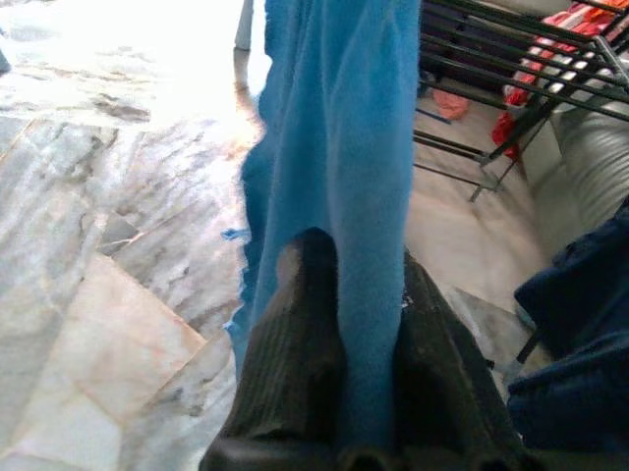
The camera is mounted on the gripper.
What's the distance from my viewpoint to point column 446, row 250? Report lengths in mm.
1099 mm.
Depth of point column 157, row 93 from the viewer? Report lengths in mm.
1299 mm.
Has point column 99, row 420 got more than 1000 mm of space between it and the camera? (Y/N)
N.
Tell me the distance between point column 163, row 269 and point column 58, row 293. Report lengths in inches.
8.0 in.
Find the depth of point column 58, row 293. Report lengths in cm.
80.6 cm.
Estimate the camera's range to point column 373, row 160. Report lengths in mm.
62 mm.
